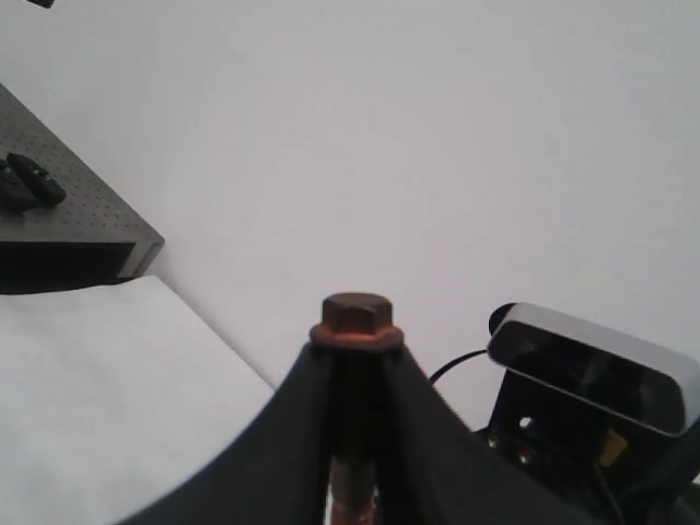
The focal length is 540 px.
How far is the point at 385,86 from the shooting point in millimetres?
736

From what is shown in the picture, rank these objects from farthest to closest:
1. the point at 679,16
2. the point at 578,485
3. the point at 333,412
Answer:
the point at 679,16
the point at 578,485
the point at 333,412

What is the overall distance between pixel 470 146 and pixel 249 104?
0.339 meters

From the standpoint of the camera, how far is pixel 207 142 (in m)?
0.845

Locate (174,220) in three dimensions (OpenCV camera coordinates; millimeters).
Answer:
(-285, -30, 874)

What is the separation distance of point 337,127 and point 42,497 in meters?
0.539

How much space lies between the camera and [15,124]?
0.901m

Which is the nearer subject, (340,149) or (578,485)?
(578,485)

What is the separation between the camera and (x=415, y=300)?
71.9cm

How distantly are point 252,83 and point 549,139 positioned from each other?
0.433m

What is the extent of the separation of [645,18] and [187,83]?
639 millimetres

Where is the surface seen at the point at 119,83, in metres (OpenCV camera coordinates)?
(-0.384, -0.259, 0.906)

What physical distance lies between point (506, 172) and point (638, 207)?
15.2 cm

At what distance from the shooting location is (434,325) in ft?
2.330

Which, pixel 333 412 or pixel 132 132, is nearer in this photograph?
pixel 333 412

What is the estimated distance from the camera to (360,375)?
10.6 centimetres

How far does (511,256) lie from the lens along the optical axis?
2.216 ft

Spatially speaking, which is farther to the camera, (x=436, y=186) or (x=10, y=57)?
(x=10, y=57)

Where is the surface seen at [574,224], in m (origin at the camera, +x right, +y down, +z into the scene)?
(0.269, -0.017, 0.652)

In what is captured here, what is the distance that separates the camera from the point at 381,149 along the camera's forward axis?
73.8 centimetres

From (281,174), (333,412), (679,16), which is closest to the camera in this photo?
(333,412)

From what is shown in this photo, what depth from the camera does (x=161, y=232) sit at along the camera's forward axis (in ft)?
2.899

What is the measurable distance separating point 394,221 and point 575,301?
0.246 meters
